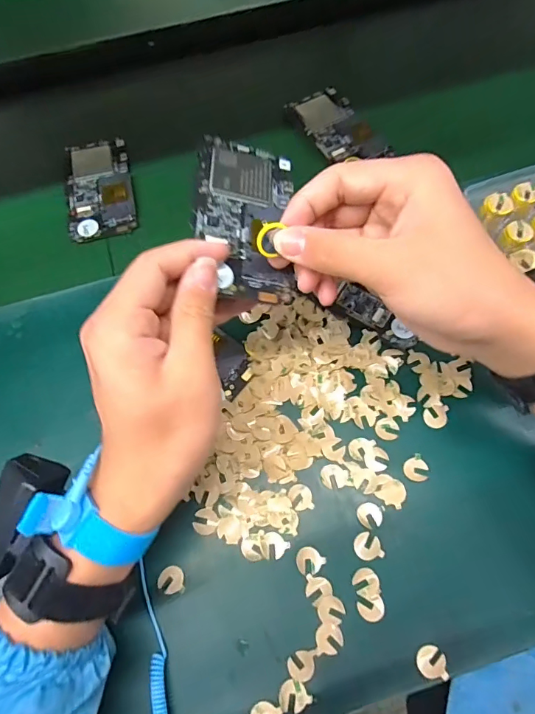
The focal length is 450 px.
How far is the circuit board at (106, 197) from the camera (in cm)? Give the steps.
Endpoints: (102, 141), (102, 239)
Actual size ≈ 10.0 cm
Size in pixels = 239 - 141 = 98 px
Depth = focal length · actual size / size in pixels = 450 · 10.0 / 98 = 45.9 cm
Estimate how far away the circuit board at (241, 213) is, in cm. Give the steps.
Endpoints: (243, 145), (246, 294)
Actual size ≈ 9.6 cm
Size in pixels = √((246 - 243)² + (294 - 145)²) = 149 px
Depth = focal length · actual size / size in pixels = 450 · 9.6 / 149 = 29.0 cm
